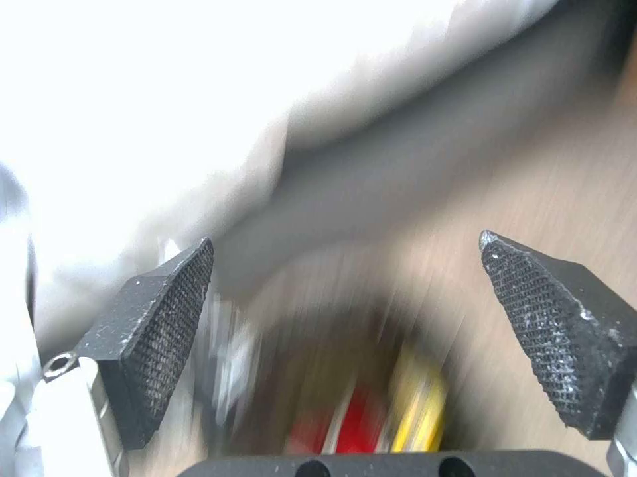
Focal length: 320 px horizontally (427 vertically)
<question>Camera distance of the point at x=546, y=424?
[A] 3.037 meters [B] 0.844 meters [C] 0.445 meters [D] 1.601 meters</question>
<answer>[C] 0.445 meters</answer>
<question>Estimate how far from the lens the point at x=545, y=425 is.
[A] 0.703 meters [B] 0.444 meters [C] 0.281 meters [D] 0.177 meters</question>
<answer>[B] 0.444 meters</answer>
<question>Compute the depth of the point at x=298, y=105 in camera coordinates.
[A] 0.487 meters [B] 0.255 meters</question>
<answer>[A] 0.487 meters</answer>
